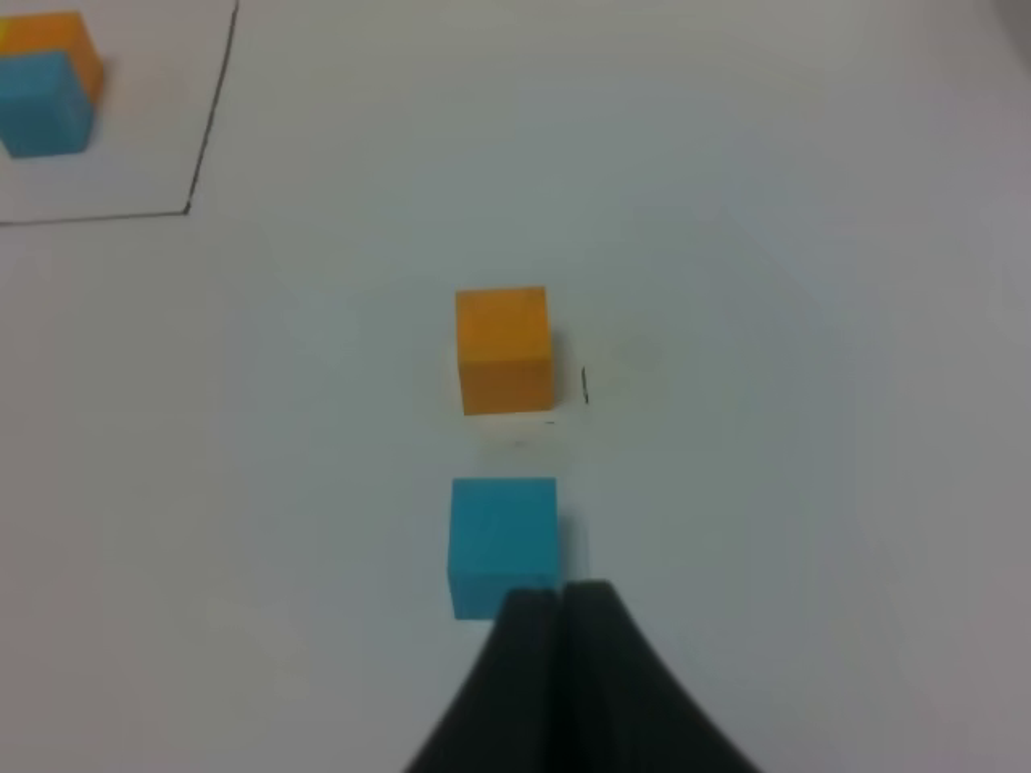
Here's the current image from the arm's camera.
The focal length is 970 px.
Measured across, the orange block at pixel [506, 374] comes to 0.039 metres.
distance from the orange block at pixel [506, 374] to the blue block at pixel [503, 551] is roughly 0.086 metres
